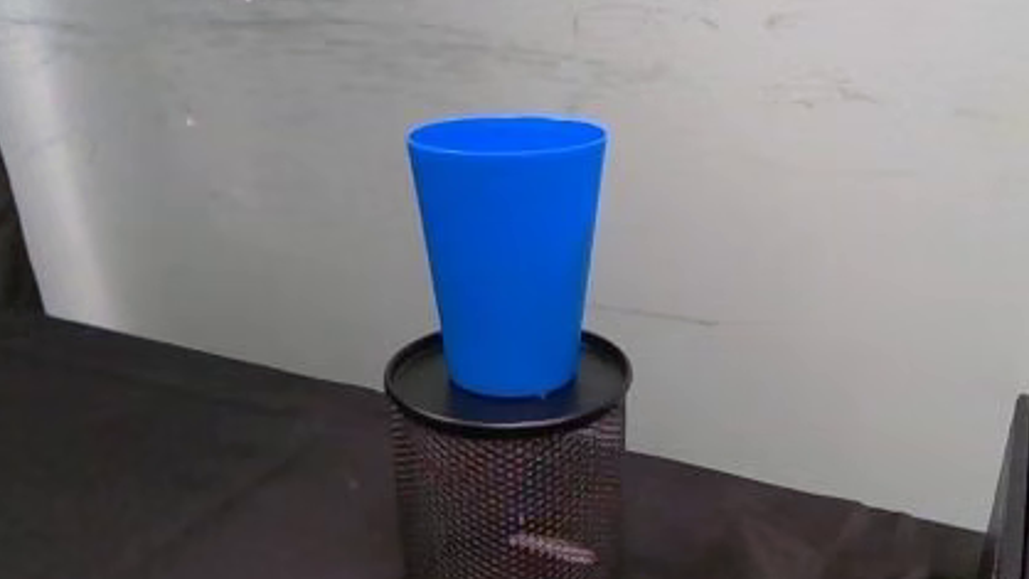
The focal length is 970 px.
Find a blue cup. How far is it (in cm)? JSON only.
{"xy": [508, 183], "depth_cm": 27.8}
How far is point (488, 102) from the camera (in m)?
0.77
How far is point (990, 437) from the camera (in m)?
0.70
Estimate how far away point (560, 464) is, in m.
0.30
